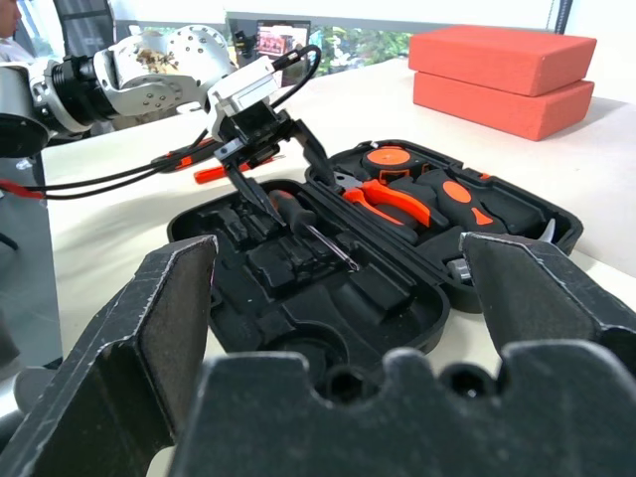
(1) Camera distance of the spot at pixel (487, 305)?
Options: 0.9 cm | 4.3 cm | 9.1 cm | 2.0 cm
Solution: 9.1 cm
(2) Q: distance between the spot at pixel (574, 227) and the spot at pixel (619, 104)?
Options: 13.7 cm | 41.2 cm | 19.8 cm | 28.6 cm
Solution: 41.2 cm
(3) Where along the depth axis is the spot at pixel (153, 407), counting from the camera?
Options: 41.1 cm | 22.0 cm | 6.3 cm | 11.8 cm
Solution: 6.3 cm
(4) How far away does the spot at pixel (574, 227) sit from the point where this was shot?
Options: 28.9 cm | 15.5 cm
Solution: 28.9 cm
(5) From where the camera stands, is the spot at pixel (140, 295) or the spot at pixel (619, 104) closer?
Options: the spot at pixel (619, 104) | the spot at pixel (140, 295)
Solution: the spot at pixel (140, 295)
(6) Is the spot at pixel (59, 102) less than 23 cm from the camera?
Options: No | Yes
Solution: No
(7) please estimate depth for the spot at pixel (503, 119)
Options: 30.3 cm | 51.5 cm
Solution: 51.5 cm
